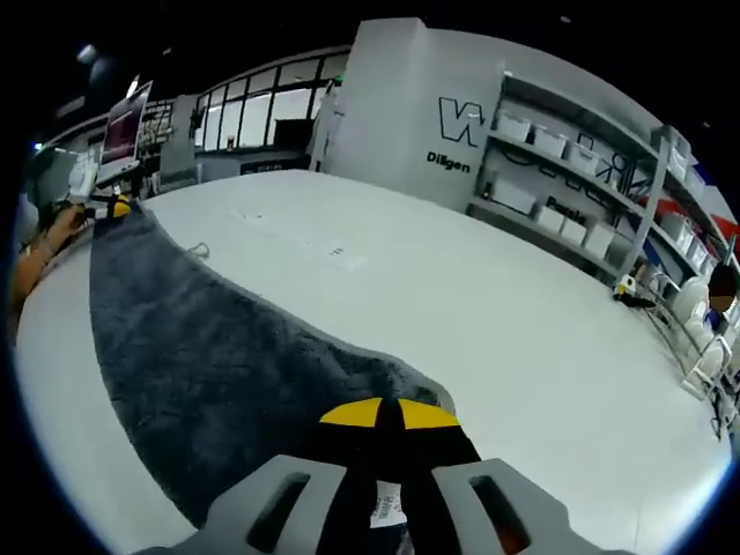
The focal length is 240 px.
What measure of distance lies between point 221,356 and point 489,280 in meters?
0.389

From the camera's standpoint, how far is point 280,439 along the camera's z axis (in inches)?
4.51

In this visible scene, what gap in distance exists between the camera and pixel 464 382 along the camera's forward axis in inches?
7.71

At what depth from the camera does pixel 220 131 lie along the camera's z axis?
152.12 inches

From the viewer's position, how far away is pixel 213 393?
4.94 inches

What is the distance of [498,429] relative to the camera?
0.157m

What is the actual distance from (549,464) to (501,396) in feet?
0.275

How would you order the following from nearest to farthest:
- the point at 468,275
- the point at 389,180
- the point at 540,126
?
1. the point at 468,275
2. the point at 540,126
3. the point at 389,180

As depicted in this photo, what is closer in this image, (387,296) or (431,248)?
(387,296)

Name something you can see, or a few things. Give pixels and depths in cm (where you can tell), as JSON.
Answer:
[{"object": "screen", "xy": [127, 127]}, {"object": "white label", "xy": [385, 505]}, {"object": "towel", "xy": [197, 347], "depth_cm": 15.1}]

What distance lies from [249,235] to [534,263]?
25.42 inches

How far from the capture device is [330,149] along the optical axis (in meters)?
2.394

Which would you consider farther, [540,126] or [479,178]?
[479,178]

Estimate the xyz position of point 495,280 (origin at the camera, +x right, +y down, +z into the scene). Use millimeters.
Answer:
(197, -12, 391)

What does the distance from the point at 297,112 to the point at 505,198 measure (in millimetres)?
3418

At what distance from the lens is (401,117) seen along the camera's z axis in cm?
211.4

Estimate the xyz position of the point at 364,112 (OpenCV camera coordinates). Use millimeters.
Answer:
(-180, -1897, 2159)

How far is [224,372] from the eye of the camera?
0.143 metres
